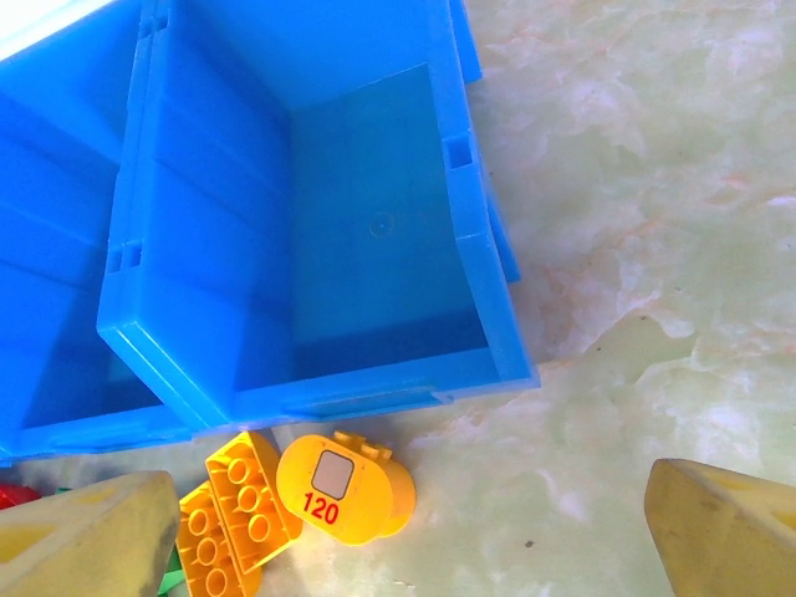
the orange lego seen at (x=261, y=527) z-depth: 25 centimeters
the orange lego seen at (x=261, y=527) overall length: 6 centimeters
